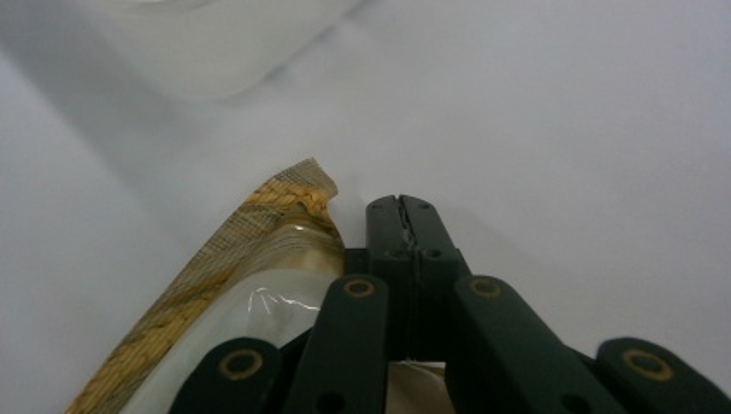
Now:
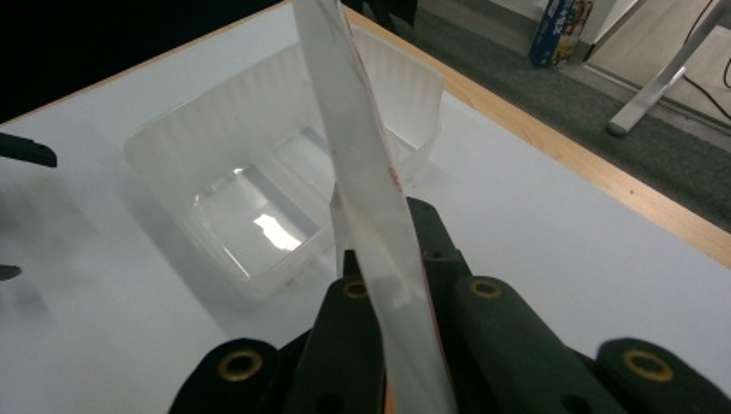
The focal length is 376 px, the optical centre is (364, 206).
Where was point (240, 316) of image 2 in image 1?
[166, 150]
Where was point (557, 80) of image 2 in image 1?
out of view
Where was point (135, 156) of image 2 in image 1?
out of view
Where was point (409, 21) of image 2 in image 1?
out of view
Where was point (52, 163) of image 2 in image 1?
out of view
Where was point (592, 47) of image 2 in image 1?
out of view
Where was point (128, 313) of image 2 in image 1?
out of view
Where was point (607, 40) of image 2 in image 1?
out of view
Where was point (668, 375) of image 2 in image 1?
on the gripper
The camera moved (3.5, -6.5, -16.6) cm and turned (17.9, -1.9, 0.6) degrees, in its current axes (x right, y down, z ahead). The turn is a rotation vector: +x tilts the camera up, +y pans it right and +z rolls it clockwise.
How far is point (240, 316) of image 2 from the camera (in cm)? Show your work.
Same point in image 1: (166, 150)
Lens distortion: small
Without the rotation = (166, 150) rotated by (-17.9, 1.9, -0.6) degrees = (181, 270)
Parallax in x = 181 - 240 = -59 px
Pixels from centre = 181 - 364 = -183 px
Depth = (focal length * move right - pixels from centre * move ahead) / parallax = (376 * 3.5 - (-183) * (-16.6)) / (-59) = (1316 - 3037.8) / (-59) = -1721.8 / (-59) = 29.2 cm
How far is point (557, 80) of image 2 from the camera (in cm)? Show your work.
Same point in image 1: out of view, so can't triangulate
Estimated depth ~ 145.7 cm
